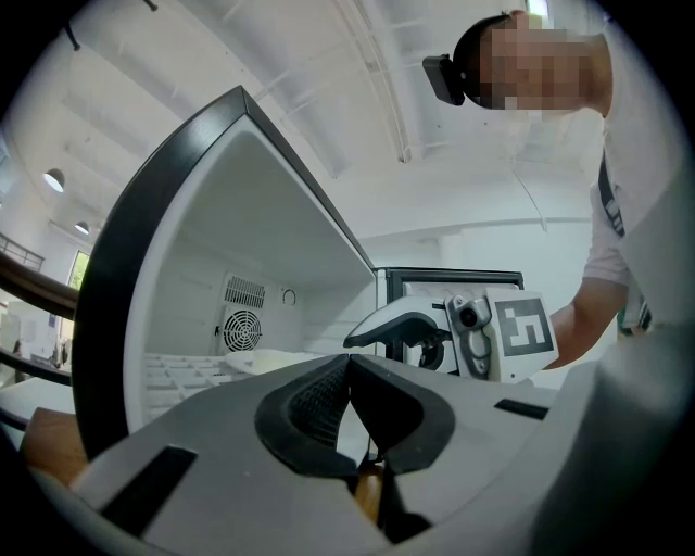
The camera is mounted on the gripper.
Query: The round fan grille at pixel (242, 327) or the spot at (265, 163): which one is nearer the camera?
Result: The spot at (265, 163), by the look of it.
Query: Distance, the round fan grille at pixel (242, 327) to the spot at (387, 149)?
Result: About 3241 millimeters apart.
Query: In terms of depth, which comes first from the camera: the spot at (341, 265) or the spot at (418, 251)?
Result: The spot at (341, 265) sits closer.
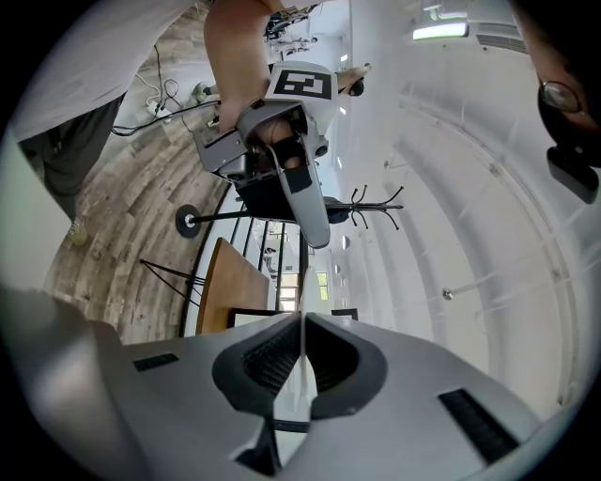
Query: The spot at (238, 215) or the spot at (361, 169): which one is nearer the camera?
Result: The spot at (238, 215), by the look of it.
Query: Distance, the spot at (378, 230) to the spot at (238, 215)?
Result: About 4227 millimeters apart.
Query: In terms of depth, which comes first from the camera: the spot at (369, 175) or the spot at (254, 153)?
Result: The spot at (254, 153) sits closer.
